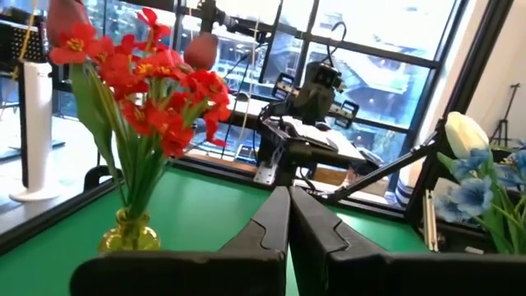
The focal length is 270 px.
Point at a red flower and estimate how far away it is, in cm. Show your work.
Pixel: (68, 53)
Opposite edges: (65, 64), (81, 23)
Size in pixels = √((81 - 65)² + (64 - 23)²) = 44 px
True size ≈ 3.4 cm
Depth = focal length × true size / size in pixels = 270 × 3.4 / 44 = 20.9 cm
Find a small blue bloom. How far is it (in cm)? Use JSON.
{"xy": [472, 196], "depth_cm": 22.7}
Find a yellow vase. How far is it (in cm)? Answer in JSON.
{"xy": [132, 237], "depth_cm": 28.8}
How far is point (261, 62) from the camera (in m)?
1.045
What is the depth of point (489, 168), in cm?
25.7
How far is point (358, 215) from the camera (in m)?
0.738
